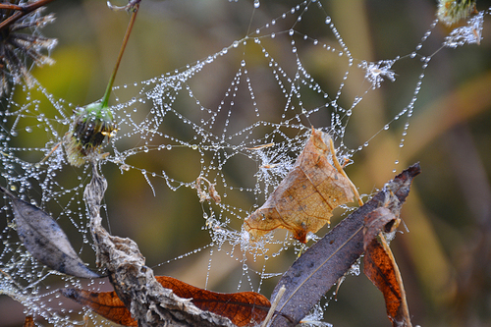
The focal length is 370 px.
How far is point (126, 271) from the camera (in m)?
0.07
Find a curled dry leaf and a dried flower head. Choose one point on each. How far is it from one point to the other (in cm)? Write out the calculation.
Curled dry leaf: pixel (198, 298), depth ~ 7.5 cm
Dried flower head: pixel (88, 134), depth ~ 9.0 cm
Gap across the image ~ 4.5 cm
Depth gap = 9.0 - 7.5 = 1.5 cm
Total distance = sqrt(gap across the image**2 + depth gap**2) = sqrt(4.5**2 + 1.5**2) = 4.7 cm
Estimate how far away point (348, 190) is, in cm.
7.5
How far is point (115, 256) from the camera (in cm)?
6.7
